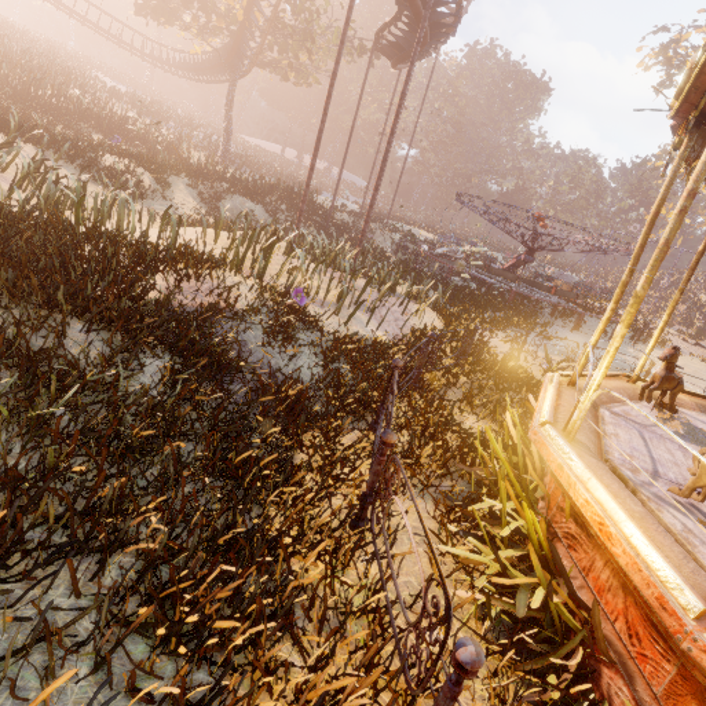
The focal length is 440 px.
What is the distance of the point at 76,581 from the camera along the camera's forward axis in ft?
9.02

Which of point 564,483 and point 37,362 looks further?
point 37,362

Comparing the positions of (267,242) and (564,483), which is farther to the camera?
(267,242)

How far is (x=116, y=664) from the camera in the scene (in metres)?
2.58

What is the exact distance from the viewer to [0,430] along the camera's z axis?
11.6ft

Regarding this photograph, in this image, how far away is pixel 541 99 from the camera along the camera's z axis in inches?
2725

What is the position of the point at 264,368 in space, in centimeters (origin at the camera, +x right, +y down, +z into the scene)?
(-135, 22, 694)

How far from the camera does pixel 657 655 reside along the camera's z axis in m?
2.96

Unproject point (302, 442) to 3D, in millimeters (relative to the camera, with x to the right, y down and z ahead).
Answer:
(-646, 1150, 5816)

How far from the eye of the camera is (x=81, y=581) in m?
2.97

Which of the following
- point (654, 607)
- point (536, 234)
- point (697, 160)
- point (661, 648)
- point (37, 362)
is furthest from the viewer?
point (536, 234)

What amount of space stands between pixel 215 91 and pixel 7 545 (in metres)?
80.7

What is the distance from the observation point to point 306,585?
12.0 ft

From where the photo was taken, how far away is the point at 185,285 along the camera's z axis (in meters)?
7.22

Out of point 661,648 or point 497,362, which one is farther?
point 497,362

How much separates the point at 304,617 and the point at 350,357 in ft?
18.0

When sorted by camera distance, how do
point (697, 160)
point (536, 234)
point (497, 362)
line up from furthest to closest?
point (536, 234) > point (497, 362) > point (697, 160)

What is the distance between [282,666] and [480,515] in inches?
107

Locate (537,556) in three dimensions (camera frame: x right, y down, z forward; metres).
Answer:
(1.61, 1.77, 3.83)

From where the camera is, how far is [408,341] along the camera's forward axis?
969cm

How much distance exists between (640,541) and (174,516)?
3625 mm

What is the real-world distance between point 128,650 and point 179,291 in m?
4.96

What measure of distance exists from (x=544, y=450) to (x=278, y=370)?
4.10m
